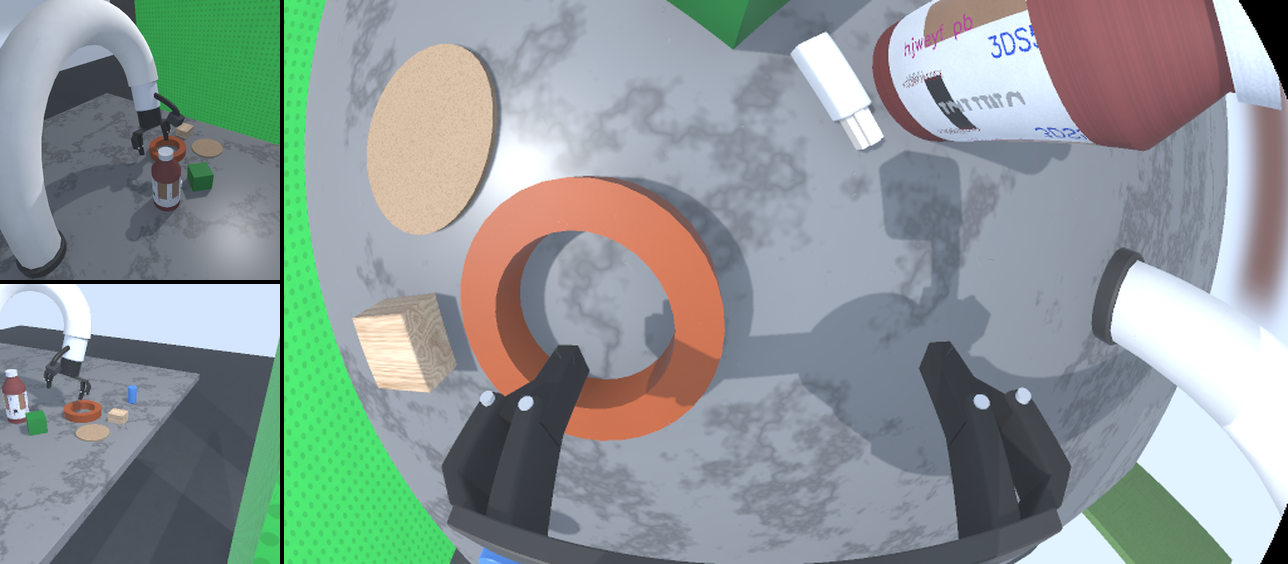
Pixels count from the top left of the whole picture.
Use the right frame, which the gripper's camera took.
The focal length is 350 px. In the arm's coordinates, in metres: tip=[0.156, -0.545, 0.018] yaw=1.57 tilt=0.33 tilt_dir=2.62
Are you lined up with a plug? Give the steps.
Plug: pixel (838, 88)
Going straight down, the gripper lands at: (732, 293)
Error right in the picture ≈ 0.042 m
Error up in the picture ≈ 0.085 m
Picture right, in the arm's axes = (cos(yaw), sin(yaw)) = (cos(1.57), sin(1.57)) = (0.001, 1.000)
Picture up, in the arm's axes = (-sin(yaw), cos(yaw)) = (-1.000, 0.001)
Move = error right × picture right + error up × picture up = 0.042 × (0.001, 1.000) + 0.085 × (-1.000, 0.001) = (-0.085, 0.042) m
New position = tip + move = (0.156, -0.545) + (-0.085, 0.042) = (0.071, -0.503) m
Distance to move = √((-0.085)² + 0.042²) = 0.095 m
Lined up (within 0.02 m)? 0.095 ≥ 0.02, so no
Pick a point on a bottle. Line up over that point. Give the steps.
Bottle: pixel (1047, 88)
Going straight down, the gripper lands at: (732, 293)
Error right in the picture ≈ 0.072 m
Error up in the picture ≈ 0.080 m
Picture right, in the arm's axes = (cos(yaw), sin(yaw)) = (cos(1.57), sin(1.57)) = (0.001, 1.000)
Picture up, in the arm's axes = (-sin(yaw), cos(yaw)) = (-1.000, 0.001)
Move = error right × picture right + error up × picture up = 0.072 × (0.001, 1.000) + 0.080 × (-1.000, 0.001) = (-0.080, 0.072) m
New position = tip + move = (0.156, -0.545) + (-0.080, 0.072) = (0.076, -0.473) m
Distance to move = √((-0.080)² + 0.072²) = 0.108 m
Lined up before moving (within 0.02 m)? 0.108 ≥ 0.02, so no
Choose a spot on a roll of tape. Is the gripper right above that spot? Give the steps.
Roll of tape: pixel (642, 234)
Going straight down, the gripper lands at: (732, 293)
Error right in the picture ≈ -0.032 m
Error up in the picture ≈ 0.033 m
Picture right, in the arm's axes = (cos(yaw), sin(yaw)) = (cos(1.57), sin(1.57)) = (0.001, 1.000)
Picture up, in the arm's axes = (-sin(yaw), cos(yaw)) = (-1.000, 0.001)
Move = error right × picture right + error up × picture up = -0.032 × (0.001, 1.000) + 0.033 × (-1.000, 0.001) = (-0.033, -0.032) m
New position = tip + move = (0.156, -0.545) + (-0.033, -0.032) = (0.123, -0.577) m
Distance to move = √((-0.033)² + (-0.032)²) = 0.046 m
Lined up (within 0.02 m)? 0.046 ≥ 0.02, so no
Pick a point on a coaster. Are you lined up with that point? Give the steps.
Coaster: pixel (432, 138)
Going straight down, the gripper lands at: (732, 293)
Error right in the picture ≈ -0.136 m
Error up in the picture ≈ 0.087 m
Picture right, in the arm's axes = (cos(yaw), sin(yaw)) = (cos(1.57), sin(1.57)) = (0.001, 1.000)
Picture up, in the arm's axes = (-sin(yaw), cos(yaw)) = (-1.000, 0.001)
Move = error right × picture right + error up × picture up = -0.136 × (0.001, 1.000) + 0.087 × (-1.000, 0.001) = (-0.087, -0.136) m
New position = tip + move = (0.156, -0.545) + (-0.087, -0.136) = (0.069, -0.681) m
Distance to move = √((-0.087)² + (-0.136)²) = 0.161 m
Lined up (within 0.02 m)? 0.161 ≥ 0.02, so no
